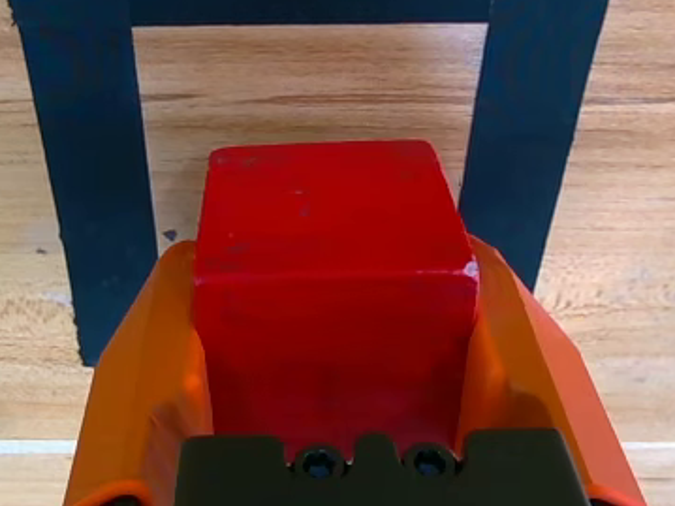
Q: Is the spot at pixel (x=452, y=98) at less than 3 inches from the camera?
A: No
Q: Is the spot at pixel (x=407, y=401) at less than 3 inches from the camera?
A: No
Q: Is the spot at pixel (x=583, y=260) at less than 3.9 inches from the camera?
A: No
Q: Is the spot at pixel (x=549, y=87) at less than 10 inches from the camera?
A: Yes
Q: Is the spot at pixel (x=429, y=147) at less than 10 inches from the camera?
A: Yes
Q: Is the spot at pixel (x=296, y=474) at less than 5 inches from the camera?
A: Yes
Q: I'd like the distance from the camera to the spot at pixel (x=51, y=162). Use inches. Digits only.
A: 5.5
